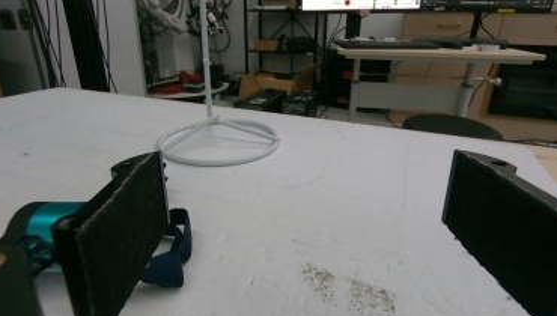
Prompt: camera distance: point (419, 119) less than point (422, 224)? Write 1 for yes and 0 for no.
Response: 0

Prompt: Camera distance of point (259, 3)?
Response: about 3.20 m

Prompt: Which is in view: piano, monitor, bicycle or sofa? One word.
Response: Monitor

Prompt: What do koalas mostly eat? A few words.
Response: Mostly eucalyptus leaves

Prompt: How far into the scene is the rack at (217, 145), counting from the camera?
Response: about 0.36 m

Prompt: In this picture, how far from the camera is point (410, 15)?
Response: about 2.23 m

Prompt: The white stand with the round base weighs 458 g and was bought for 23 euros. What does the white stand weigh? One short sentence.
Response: The white stand weighs 458 g.

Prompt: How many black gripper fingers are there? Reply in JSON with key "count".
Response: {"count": 2}

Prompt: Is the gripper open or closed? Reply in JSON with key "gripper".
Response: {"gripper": "open"}

